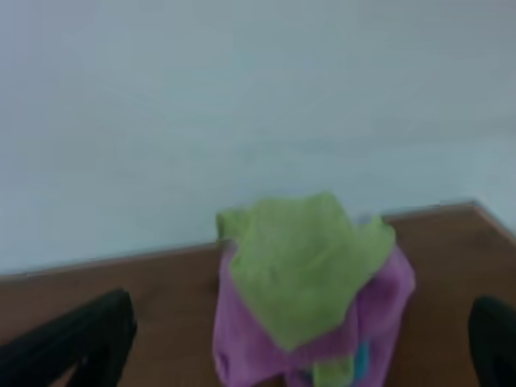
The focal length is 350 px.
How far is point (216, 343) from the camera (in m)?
0.372
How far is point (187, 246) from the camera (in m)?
0.495
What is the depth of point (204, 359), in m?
0.361
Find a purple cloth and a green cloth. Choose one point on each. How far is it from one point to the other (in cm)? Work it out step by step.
Purple cloth: at (251, 359), depth ~ 33.8 cm
Green cloth: at (307, 258), depth ~ 33.4 cm
Gap across the image ~ 11.4 cm
Depth gap = 33.8 - 33.4 = 0.4 cm
Straight-line distance = sqrt(gap across the image**2 + depth gap**2) = sqrt(11.4**2 + 0.4**2) = 11.4 cm
